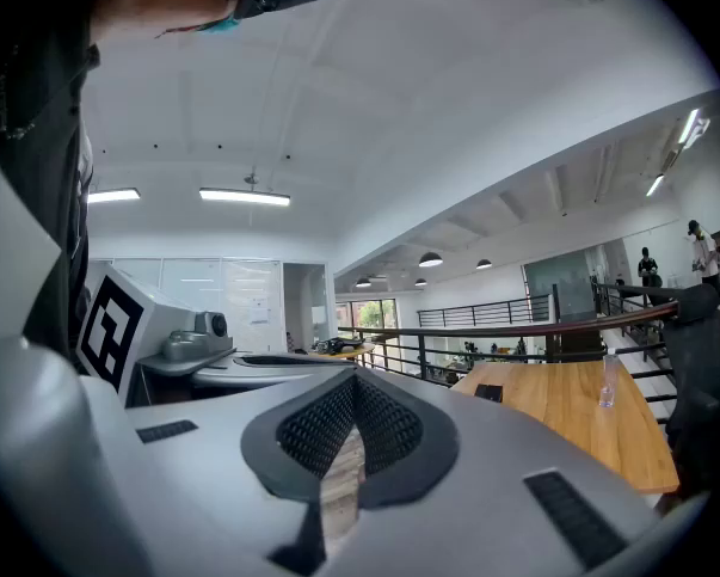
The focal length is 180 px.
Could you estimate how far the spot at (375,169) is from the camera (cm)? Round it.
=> 257
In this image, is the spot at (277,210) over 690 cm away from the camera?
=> Nope
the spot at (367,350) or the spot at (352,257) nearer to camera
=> spot at (367,350)
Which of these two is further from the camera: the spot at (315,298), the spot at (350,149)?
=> spot at (315,298)
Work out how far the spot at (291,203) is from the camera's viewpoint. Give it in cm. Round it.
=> 336
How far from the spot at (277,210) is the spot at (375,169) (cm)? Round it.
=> 210
